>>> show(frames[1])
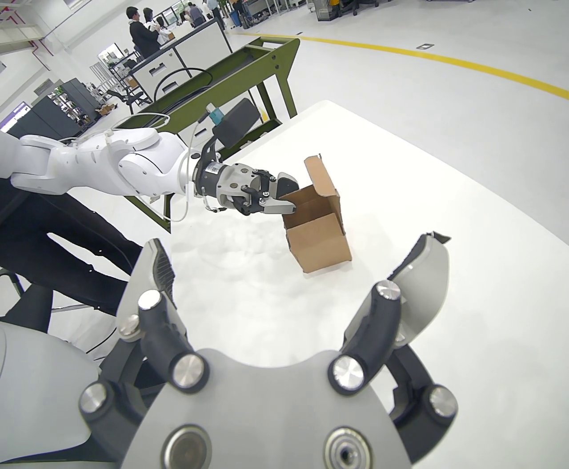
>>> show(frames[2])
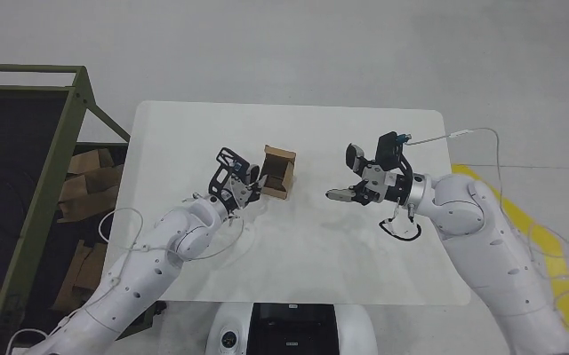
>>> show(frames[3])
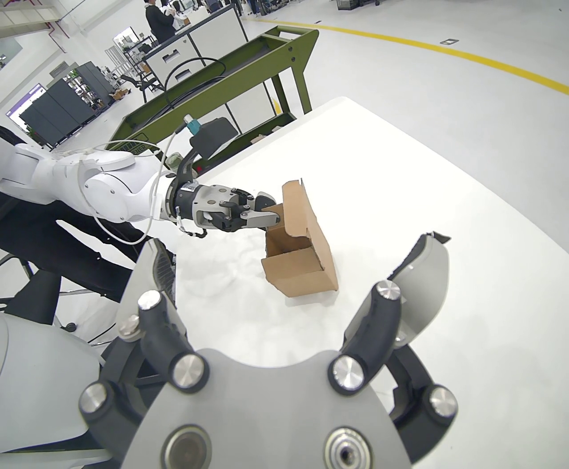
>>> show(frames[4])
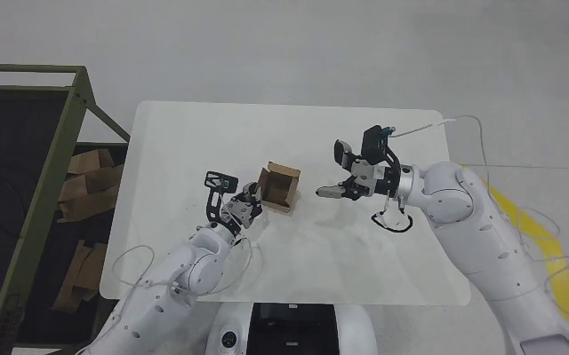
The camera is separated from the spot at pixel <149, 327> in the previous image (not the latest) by 7 cm.
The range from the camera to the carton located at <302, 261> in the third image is 27 cm.
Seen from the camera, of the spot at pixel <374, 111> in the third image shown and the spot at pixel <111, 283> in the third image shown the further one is the spot at pixel <374, 111> in the third image shown.
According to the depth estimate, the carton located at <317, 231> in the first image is 30 cm from the camera.
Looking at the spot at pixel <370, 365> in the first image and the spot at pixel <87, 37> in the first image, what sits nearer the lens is the spot at pixel <370, 365> in the first image.
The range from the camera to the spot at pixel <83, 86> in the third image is 399 cm.
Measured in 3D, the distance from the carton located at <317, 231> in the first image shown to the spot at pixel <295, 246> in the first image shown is 4 cm.
